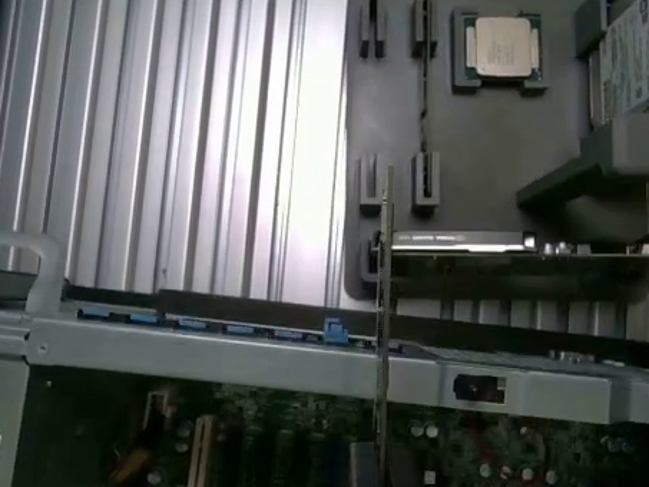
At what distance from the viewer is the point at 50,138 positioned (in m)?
0.400

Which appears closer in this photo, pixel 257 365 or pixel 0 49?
pixel 257 365

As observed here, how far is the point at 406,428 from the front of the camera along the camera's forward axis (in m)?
0.355

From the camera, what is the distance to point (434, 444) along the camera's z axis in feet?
1.163

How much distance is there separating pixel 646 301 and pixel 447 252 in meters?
0.176

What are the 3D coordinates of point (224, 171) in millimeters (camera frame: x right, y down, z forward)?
(-70, -50, 397)

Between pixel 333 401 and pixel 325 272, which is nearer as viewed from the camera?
pixel 333 401

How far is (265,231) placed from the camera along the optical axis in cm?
39.1

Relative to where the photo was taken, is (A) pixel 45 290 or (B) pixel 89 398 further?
(B) pixel 89 398

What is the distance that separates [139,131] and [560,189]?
0.282 metres

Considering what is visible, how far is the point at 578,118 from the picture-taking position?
389 mm

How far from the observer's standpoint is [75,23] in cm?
41.0

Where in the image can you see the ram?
(384, 315)

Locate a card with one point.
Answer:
[539,248]

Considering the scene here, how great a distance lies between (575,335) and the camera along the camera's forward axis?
0.370 meters

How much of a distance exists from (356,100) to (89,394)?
25.0 centimetres

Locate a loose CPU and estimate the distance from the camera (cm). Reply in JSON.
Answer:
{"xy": [505, 47], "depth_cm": 38.1}

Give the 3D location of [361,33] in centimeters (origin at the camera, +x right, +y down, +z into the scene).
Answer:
(2.5, -14.2, 38.2)

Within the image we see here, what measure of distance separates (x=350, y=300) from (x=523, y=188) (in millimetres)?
138

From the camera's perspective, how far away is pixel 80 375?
0.264 metres
